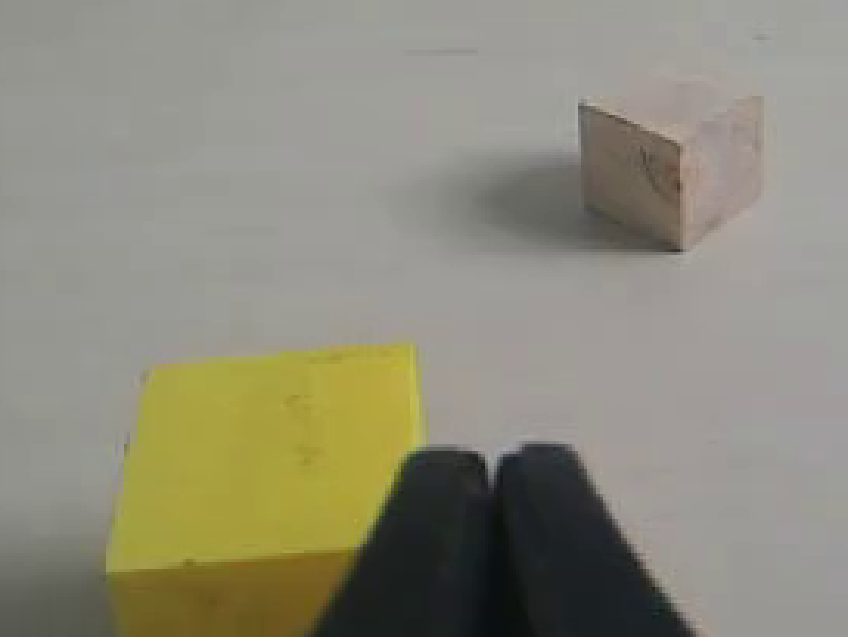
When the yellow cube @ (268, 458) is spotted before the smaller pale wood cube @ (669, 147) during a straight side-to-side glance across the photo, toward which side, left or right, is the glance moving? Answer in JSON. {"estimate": "right"}
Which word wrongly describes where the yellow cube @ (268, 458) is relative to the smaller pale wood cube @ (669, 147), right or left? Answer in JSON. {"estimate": "right"}
